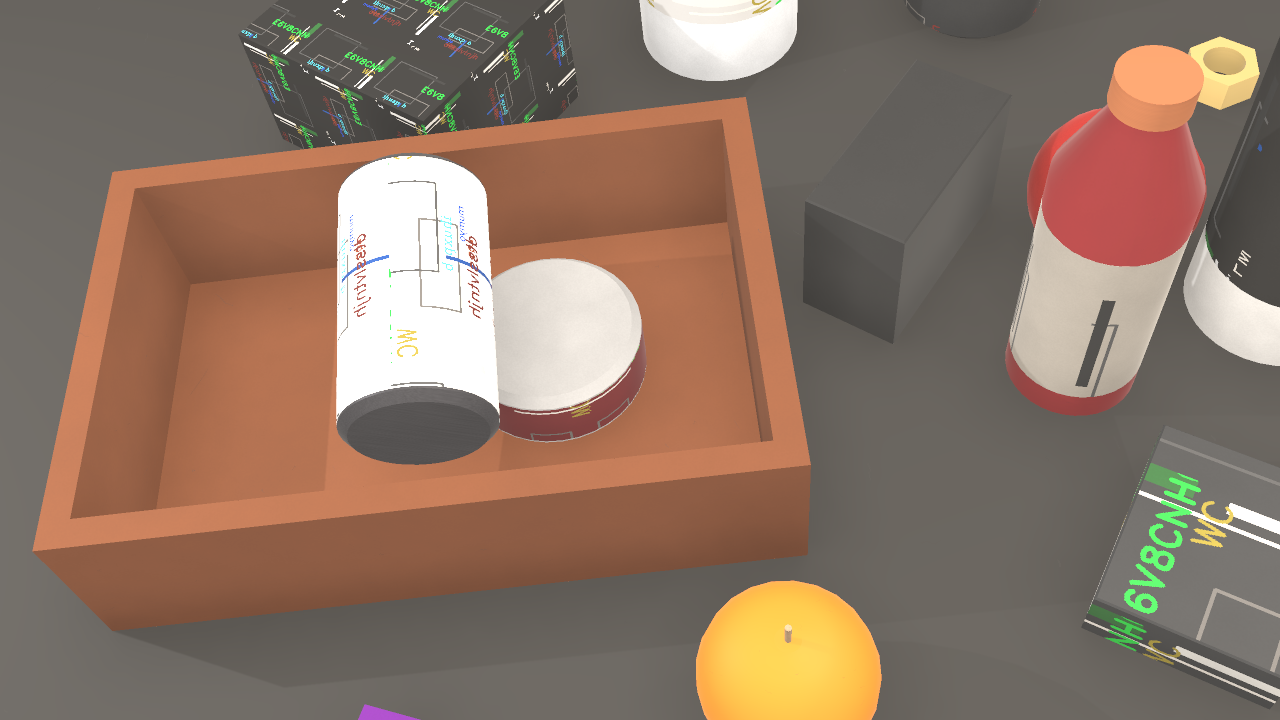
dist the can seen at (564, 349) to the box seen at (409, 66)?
17.0 centimeters
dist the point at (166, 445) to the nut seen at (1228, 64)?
57.0 centimeters
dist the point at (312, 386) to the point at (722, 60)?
28.1 centimeters
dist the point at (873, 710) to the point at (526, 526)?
14.9 centimeters
